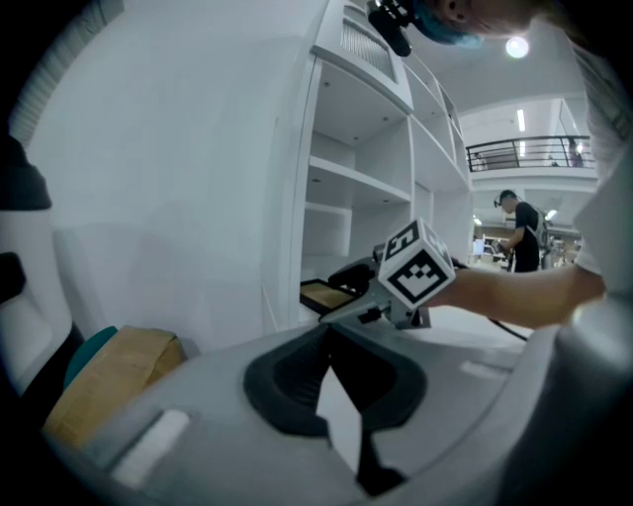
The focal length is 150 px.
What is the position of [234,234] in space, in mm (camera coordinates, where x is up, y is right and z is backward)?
(47, -240, -381)

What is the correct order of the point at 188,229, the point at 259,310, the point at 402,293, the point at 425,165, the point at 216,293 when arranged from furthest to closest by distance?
the point at 425,165 > the point at 259,310 > the point at 216,293 > the point at 188,229 > the point at 402,293

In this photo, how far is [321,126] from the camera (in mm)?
394

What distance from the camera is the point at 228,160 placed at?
34.0 cm

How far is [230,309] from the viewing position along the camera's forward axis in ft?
1.316

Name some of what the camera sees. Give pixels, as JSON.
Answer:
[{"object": "person", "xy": [519, 232]}]

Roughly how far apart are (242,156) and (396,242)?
0.448 meters

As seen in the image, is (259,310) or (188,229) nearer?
(188,229)

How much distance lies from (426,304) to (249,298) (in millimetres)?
450

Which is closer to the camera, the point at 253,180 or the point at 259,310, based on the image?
the point at 253,180

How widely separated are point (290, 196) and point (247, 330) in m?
0.463

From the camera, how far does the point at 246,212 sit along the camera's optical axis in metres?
0.388

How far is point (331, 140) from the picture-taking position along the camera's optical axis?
0.458 meters

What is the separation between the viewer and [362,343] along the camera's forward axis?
76 mm

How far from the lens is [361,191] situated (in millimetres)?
296

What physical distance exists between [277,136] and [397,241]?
368 millimetres

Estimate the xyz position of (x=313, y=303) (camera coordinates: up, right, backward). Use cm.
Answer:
(-9.4, -1.4, -25.7)

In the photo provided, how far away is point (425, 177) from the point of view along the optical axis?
26.08 inches
